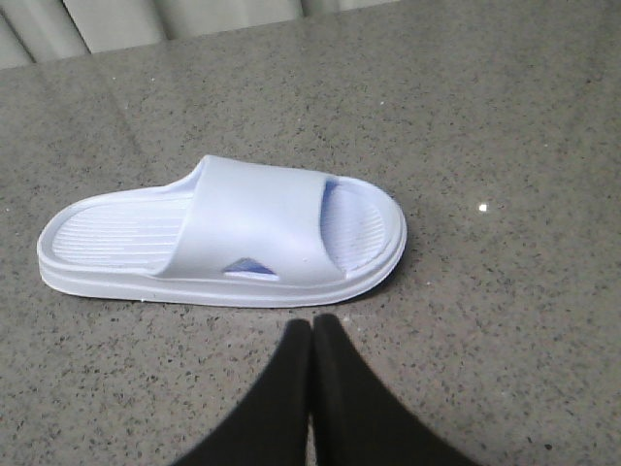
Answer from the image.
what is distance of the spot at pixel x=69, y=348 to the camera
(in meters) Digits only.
0.289
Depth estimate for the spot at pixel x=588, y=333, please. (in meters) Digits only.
0.243
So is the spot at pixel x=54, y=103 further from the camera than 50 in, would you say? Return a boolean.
false
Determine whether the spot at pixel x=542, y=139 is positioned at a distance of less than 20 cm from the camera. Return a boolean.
false
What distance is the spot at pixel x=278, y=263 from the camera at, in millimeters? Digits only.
262
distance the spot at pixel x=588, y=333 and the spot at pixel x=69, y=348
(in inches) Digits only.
11.5
